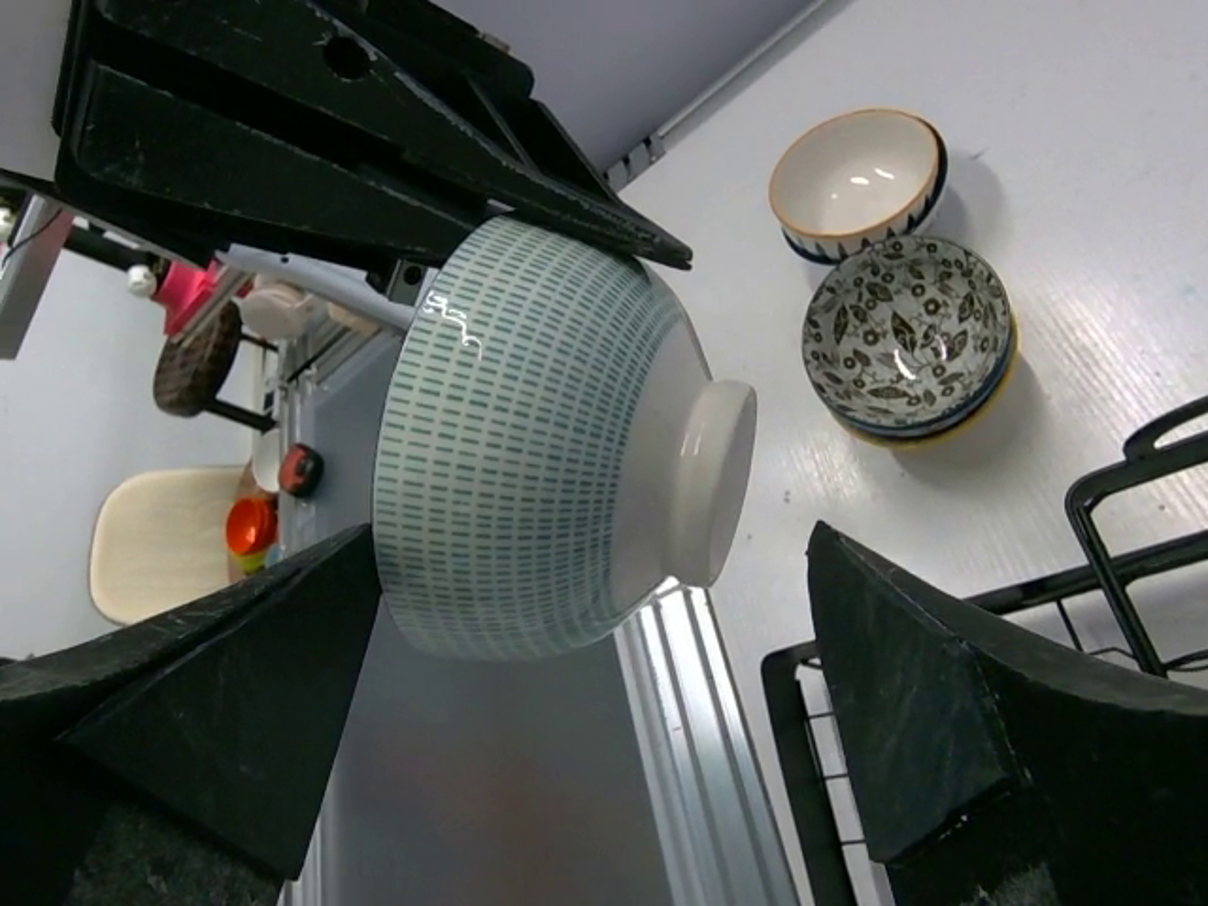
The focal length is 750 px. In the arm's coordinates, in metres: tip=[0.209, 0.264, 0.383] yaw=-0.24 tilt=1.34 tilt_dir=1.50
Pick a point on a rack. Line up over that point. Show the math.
Rack: at (844, 878)
Going straight down, the gripper lands at: (592, 541)
Offset right in the picture ≈ -0.095 m (as if seen from straight overhead; perspective puts the point's pixel right of the landing spot)
Offset up in the picture ≈ -0.097 m
Picture right, in the arm's axes = (cos(yaw), sin(yaw)) = (cos(-0.24), sin(-0.24)) = (0.971, -0.238)
Picture up, in the arm's axes = (-sin(yaw), cos(yaw)) = (0.238, 0.971)
Move = offset right × picture right + offset up × picture up = -0.095 × (0.971, -0.238) + (-0.097) × (0.238, 0.971) = (-0.115, -0.072) m
New position = tip + move = (0.209, 0.264) + (-0.115, -0.072) = (0.094, 0.192) m
Length of the move = √((-0.115)² + (-0.072)²) = 0.136 m
Lined up to begin with (within 0.02 m)? 0.136 ≥ 0.02, so no
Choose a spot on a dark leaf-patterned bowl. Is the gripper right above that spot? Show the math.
Dark leaf-patterned bowl: at (908, 344)
Going straight down, the gripper lands at: (592, 541)
Offset right in the picture ≈ -0.012 m (as if seen from straight overhead; perspective puts the point's pixel right of the landing spot)
Offset up in the picture ≈ 0.211 m
Picture right, in the arm's axes = (cos(yaw), sin(yaw)) = (cos(-0.24), sin(-0.24)) = (0.971, -0.238)
Picture up, in the arm's axes = (-sin(yaw), cos(yaw)) = (0.238, 0.971)
Move = offset right × picture right + offset up × picture up = -0.012 × (0.971, -0.238) + 0.211 × (0.238, 0.971) = (0.039, 0.208) m
New position = tip + move = (0.209, 0.264) + (0.039, 0.208) = (0.248, 0.472) m
Length of the move = √(0.039² + 0.208²) = 0.212 m
Lined up (within 0.02 m)? 0.212 ≥ 0.02, so no
